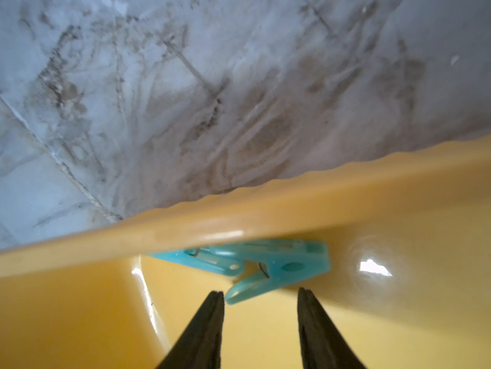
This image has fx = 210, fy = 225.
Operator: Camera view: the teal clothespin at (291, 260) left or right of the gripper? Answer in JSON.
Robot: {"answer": "right"}
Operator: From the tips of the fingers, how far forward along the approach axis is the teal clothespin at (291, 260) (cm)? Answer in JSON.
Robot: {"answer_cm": 0.5}
